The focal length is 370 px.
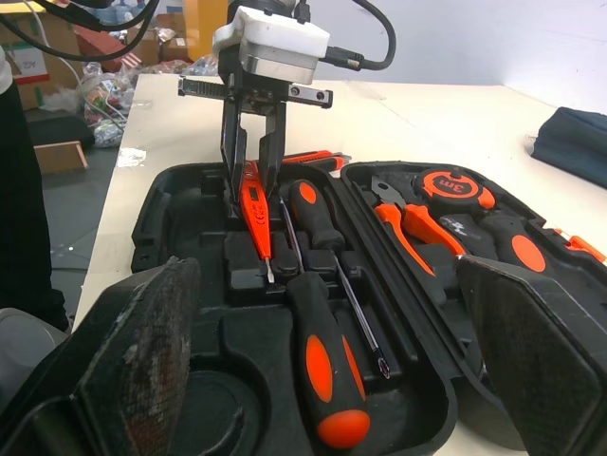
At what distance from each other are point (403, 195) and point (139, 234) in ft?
0.678

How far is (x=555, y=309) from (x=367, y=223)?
199 millimetres

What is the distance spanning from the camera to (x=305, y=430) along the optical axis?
0.480 ft

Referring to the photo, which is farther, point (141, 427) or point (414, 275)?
point (414, 275)

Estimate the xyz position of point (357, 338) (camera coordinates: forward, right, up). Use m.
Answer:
(0.192, 0.028, -0.057)

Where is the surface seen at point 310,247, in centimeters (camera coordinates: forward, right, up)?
(24.5, 0.4, -1.2)

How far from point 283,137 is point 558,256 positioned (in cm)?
21.4

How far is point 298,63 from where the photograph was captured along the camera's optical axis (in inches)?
8.14

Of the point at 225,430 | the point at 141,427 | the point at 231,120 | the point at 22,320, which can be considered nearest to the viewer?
the point at 141,427

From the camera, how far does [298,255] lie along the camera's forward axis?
23.4 cm

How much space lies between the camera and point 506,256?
24.3 cm

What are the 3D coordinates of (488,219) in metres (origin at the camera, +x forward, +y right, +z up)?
(0.279, 0.140, 0.007)

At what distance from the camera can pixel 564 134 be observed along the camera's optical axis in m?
0.464

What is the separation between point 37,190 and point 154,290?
2.916 feet

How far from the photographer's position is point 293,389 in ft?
0.523

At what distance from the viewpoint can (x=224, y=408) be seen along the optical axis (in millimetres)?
154

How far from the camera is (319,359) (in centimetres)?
16.7

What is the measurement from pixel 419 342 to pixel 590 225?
0.285 metres

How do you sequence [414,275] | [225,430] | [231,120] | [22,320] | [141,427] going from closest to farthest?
[141,427] → [225,430] → [414,275] → [231,120] → [22,320]

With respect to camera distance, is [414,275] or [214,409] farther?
[414,275]

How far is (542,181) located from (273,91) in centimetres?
34.3

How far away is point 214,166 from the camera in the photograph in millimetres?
306

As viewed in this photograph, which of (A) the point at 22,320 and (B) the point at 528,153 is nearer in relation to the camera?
(A) the point at 22,320
